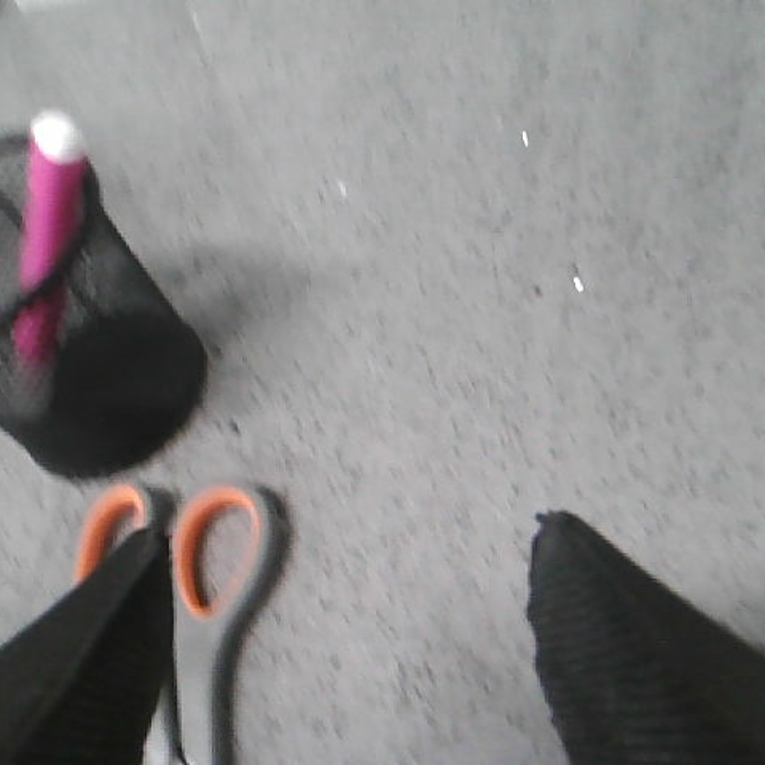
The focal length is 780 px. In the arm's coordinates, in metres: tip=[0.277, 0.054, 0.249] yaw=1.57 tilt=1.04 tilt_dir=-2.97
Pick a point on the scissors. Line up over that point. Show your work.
Scissors: at (193, 717)
Where the gripper would land: (501, 755)
Offset right in the picture ≈ -0.089 m
Offset up in the picture ≈ 0.017 m
Picture right, in the arm's axes = (cos(yaw), sin(yaw)) = (cos(1.57), sin(1.57)) = (0.001, 1.000)
Picture up, in the arm's axes = (-sin(yaw), cos(yaw)) = (-1.000, 0.001)
Move = offset right × picture right + offset up × picture up = -0.089 × (0.001, 1.000) + 0.017 × (-1.000, 0.001) = (-0.017, -0.089) m
Target = tip + move = (0.277, 0.054) + (-0.017, -0.089) = (0.260, -0.035) m
Length of the move = √((-0.017)² + (-0.089)²) = 0.091 m
Already lined up (within 0.02 m)? 0.091 ≥ 0.02, so no
